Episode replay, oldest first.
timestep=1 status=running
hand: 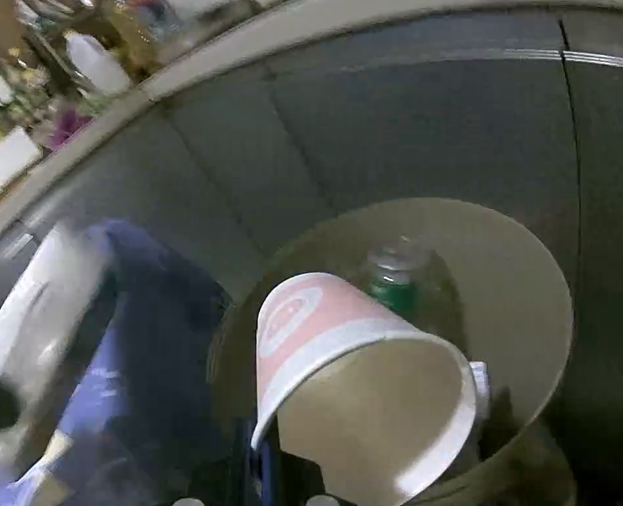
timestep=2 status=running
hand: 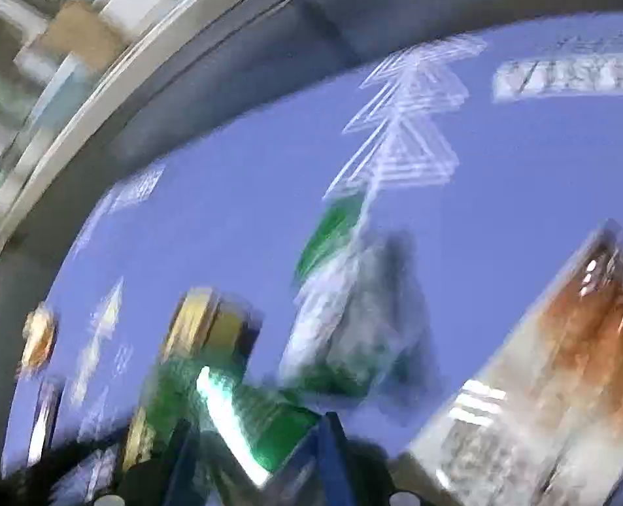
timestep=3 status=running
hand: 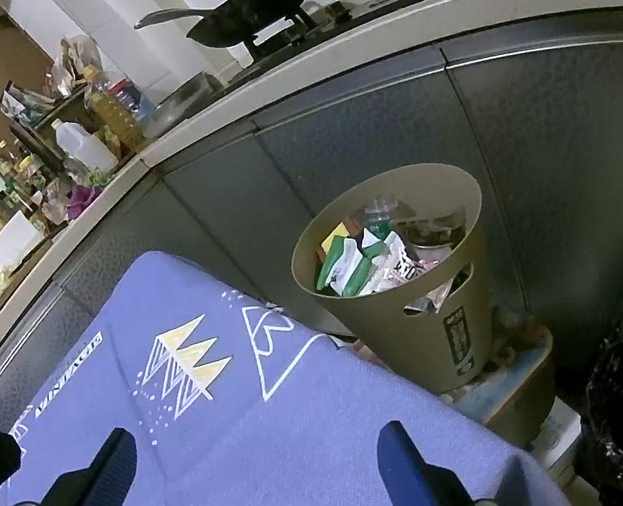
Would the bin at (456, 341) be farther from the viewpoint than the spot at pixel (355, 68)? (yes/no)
No.
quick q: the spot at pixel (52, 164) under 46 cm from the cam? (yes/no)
No.
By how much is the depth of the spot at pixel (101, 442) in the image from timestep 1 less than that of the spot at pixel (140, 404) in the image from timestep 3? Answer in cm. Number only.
14.6
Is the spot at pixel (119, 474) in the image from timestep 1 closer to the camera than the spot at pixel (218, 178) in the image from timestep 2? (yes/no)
Yes.
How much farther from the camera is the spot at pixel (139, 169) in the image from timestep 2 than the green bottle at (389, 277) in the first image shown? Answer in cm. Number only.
42.8
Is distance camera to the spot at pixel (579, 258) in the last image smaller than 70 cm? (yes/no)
Yes.
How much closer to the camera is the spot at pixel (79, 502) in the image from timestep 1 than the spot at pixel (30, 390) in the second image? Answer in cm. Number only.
29.4
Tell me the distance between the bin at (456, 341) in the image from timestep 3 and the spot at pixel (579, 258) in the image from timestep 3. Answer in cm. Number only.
29.4
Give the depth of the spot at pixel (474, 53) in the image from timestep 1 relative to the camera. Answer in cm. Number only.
27.5
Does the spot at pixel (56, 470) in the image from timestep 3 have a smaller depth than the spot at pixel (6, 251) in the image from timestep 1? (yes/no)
Yes.
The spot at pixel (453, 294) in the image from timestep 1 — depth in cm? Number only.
27.9
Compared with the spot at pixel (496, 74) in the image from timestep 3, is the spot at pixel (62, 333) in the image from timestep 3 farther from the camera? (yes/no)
Yes.
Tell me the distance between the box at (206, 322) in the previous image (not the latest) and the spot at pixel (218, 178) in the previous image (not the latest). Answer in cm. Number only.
19.9
